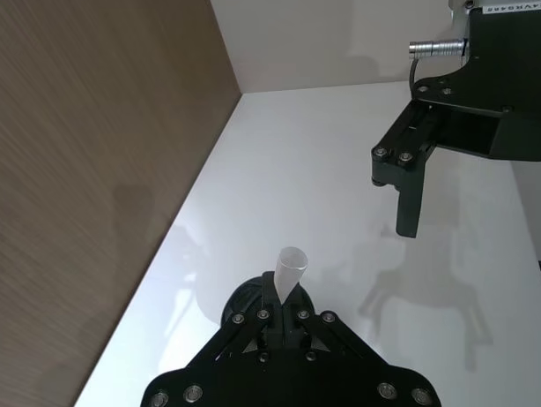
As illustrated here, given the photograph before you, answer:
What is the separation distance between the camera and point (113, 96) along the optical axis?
17.23 inches

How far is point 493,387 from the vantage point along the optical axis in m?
0.327

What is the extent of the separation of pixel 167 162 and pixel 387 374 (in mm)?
495

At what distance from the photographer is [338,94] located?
0.755m

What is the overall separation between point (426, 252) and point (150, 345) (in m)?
0.371

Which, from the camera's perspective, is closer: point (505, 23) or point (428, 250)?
point (505, 23)

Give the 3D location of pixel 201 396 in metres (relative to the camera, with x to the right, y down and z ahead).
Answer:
(-0.024, 0.067, 0.120)

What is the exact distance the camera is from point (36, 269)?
1.150 feet

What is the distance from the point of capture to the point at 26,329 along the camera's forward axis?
34.4 centimetres

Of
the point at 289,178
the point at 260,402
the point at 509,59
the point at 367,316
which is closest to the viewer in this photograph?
the point at 260,402

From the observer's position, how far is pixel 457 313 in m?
0.382

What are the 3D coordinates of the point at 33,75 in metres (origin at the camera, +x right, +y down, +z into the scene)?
(-0.233, -0.126, 0.336)

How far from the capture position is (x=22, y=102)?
1.074ft

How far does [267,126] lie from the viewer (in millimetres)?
723

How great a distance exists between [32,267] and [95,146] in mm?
152

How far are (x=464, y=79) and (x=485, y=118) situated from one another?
23 millimetres

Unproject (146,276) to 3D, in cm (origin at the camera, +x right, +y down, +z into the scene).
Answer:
(-18.3, 10.8, 50.9)

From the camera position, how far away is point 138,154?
19.29 inches

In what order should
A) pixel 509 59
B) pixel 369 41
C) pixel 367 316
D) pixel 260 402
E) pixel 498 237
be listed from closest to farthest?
1. pixel 260 402
2. pixel 509 59
3. pixel 367 316
4. pixel 498 237
5. pixel 369 41

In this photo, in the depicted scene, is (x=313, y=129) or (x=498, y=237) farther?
(x=313, y=129)

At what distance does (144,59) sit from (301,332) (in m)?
0.465

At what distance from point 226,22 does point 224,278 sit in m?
0.501
